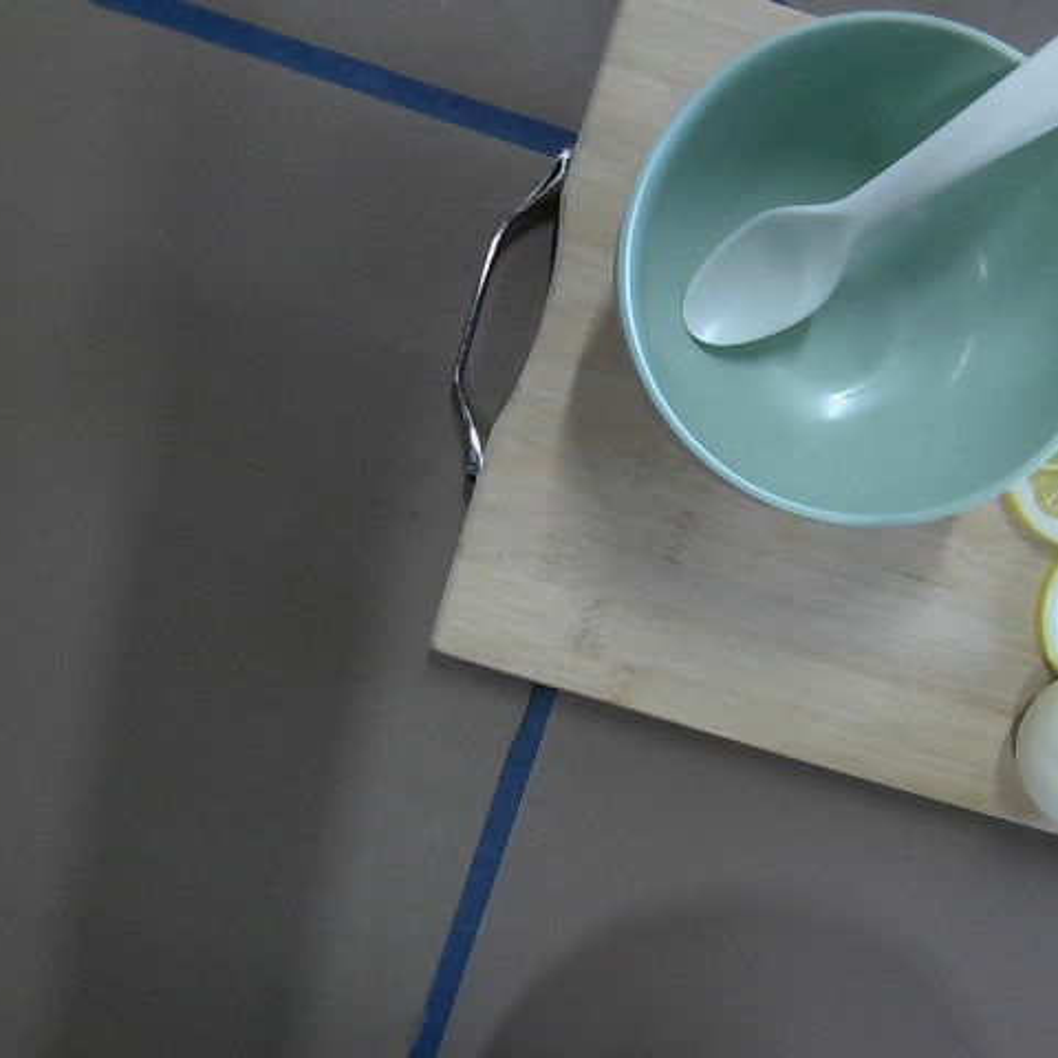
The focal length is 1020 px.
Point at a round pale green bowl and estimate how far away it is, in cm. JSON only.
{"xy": [964, 347], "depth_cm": 31.3}
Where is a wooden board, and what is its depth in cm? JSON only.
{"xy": [620, 578], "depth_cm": 34.9}
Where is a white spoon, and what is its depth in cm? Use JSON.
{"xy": [776, 265], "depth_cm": 30.7}
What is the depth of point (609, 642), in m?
0.351
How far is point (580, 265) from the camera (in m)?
0.339
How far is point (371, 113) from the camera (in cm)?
34.3
